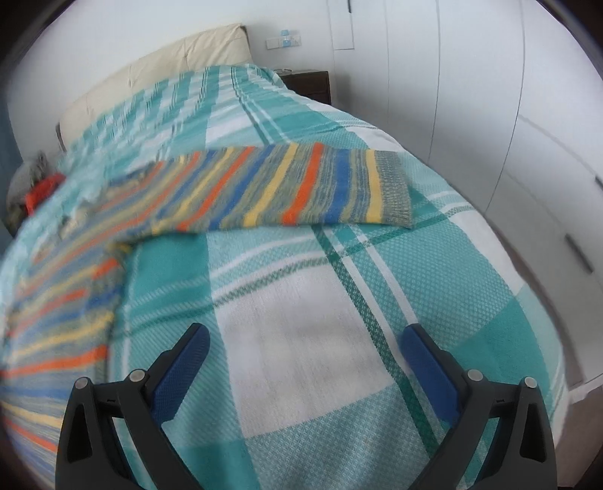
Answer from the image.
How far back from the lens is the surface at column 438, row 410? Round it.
Roughly 6 centimeters from the viewpoint.
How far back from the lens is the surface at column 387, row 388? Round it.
Roughly 9 centimeters from the viewpoint.
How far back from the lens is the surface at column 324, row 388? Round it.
Roughly 9 centimeters from the viewpoint.
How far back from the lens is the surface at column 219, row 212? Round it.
Roughly 17 centimeters from the viewpoint.
